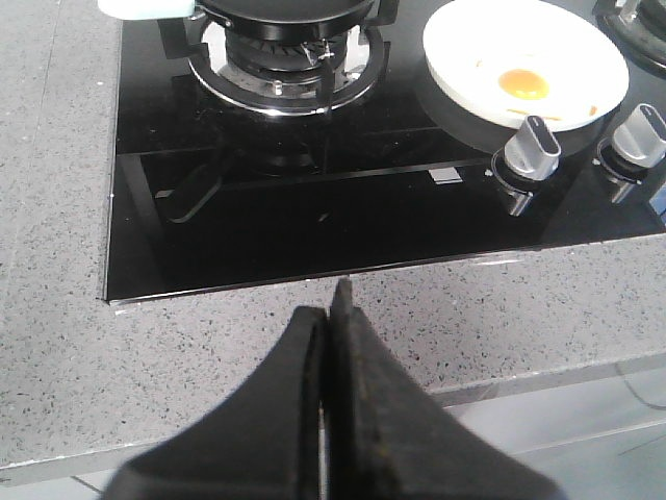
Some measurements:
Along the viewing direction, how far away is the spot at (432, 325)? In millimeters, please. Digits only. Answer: 329
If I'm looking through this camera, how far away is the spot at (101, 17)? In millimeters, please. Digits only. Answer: 490
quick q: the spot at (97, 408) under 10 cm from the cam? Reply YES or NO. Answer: NO
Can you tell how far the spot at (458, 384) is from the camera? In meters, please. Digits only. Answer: 0.307
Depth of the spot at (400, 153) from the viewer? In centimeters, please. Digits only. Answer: 41.1
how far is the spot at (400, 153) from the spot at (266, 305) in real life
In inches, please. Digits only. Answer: 6.6
